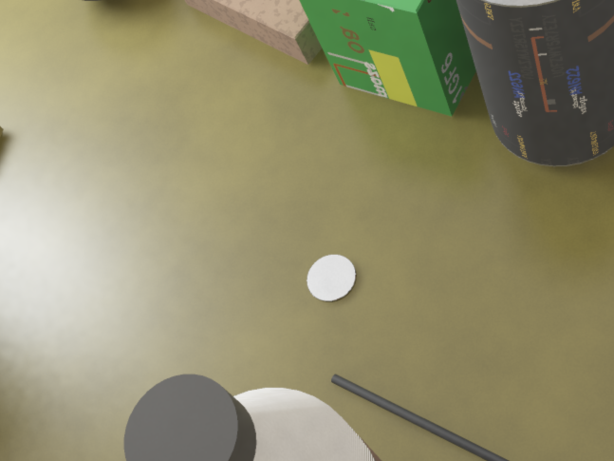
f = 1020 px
I'd like the distance from the camera to the spot at x=595, y=152. Give it in inches.
Answer: 17.9 in.
What's the camera depth reading for the spot at x=36, y=170 in inches?
Answer: 22.2 in.
At what distance from the camera does the coin at x=331, y=278 appear in inches?
Answer: 18.6 in.
What's the depth to the spot at x=361, y=349 in inches?
Answer: 17.9 in.
